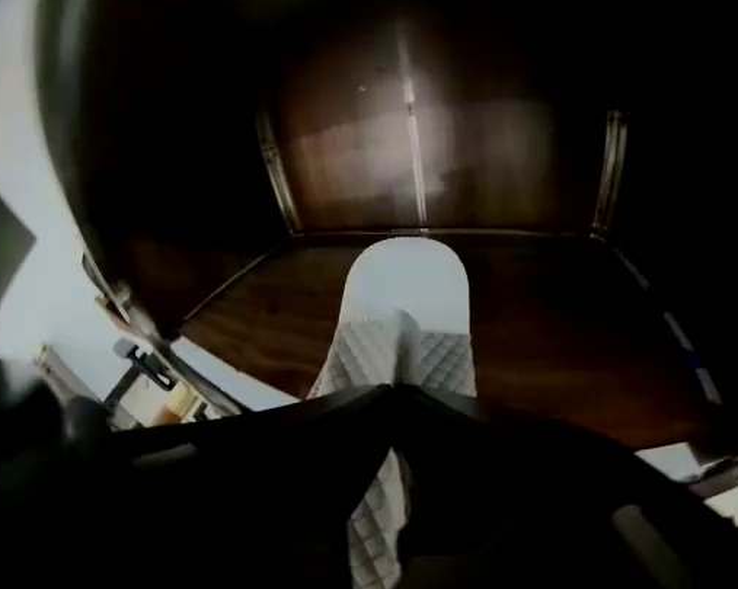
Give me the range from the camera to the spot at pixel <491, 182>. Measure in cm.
Depth: 33.0 cm.

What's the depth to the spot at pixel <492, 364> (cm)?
17.4 cm.

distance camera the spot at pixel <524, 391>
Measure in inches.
Estimated at 5.7 in.

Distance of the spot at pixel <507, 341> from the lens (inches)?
That's 7.4 in.

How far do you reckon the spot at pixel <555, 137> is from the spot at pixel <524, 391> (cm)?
Looks like 40.2 cm.

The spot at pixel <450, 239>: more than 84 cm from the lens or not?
No.

